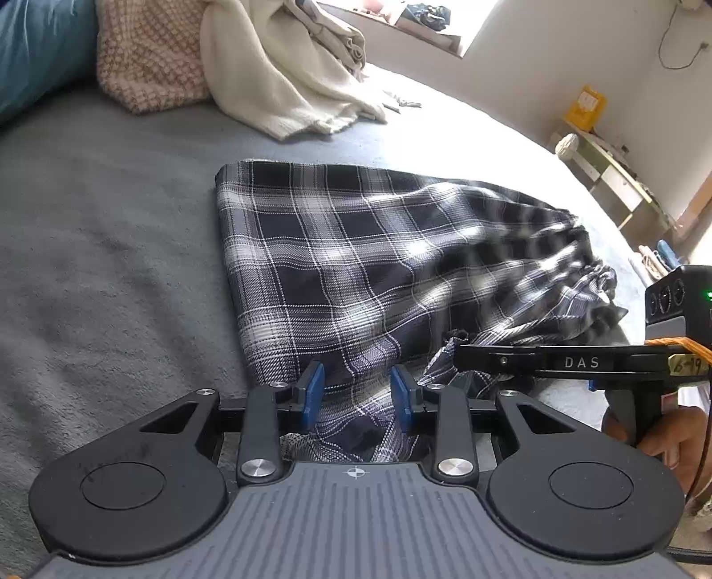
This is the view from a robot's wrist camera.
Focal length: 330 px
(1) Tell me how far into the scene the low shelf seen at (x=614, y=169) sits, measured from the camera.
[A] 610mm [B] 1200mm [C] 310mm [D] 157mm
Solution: B
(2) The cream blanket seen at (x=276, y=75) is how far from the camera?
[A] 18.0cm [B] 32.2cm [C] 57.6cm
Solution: B
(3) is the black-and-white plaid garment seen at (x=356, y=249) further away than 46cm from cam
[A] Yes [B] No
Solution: B
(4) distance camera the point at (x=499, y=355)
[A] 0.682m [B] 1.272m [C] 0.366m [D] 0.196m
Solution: D
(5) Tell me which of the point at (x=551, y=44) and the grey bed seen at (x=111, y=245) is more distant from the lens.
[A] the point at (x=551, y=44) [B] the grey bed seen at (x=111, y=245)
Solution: A
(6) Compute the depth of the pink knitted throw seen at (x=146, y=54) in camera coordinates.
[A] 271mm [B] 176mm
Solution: A
